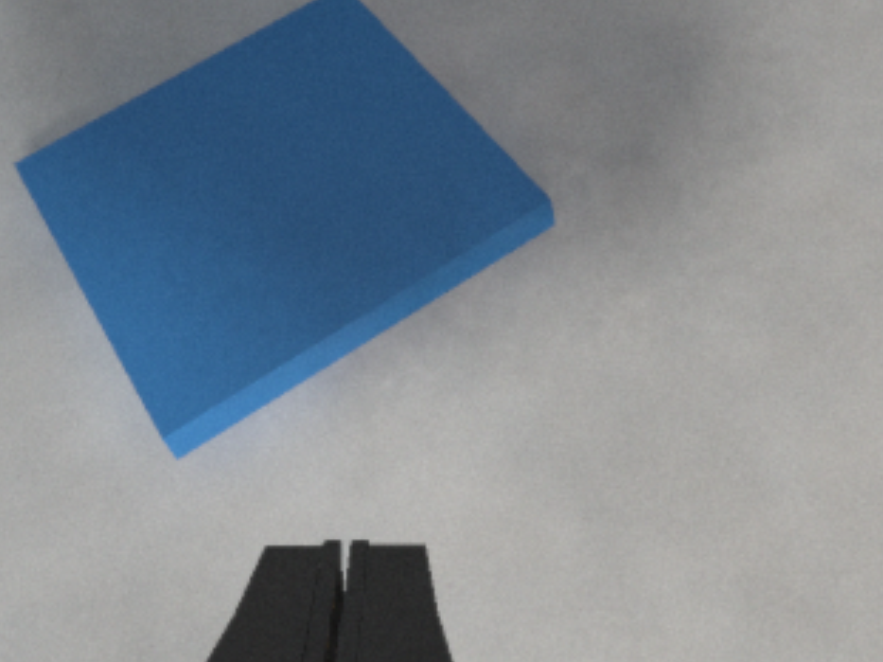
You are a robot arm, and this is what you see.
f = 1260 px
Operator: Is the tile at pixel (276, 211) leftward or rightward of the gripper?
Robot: left
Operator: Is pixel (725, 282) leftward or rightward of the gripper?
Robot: right
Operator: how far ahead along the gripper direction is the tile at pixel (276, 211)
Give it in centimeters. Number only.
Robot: 14.4
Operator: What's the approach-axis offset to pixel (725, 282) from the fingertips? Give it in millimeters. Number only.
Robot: 117
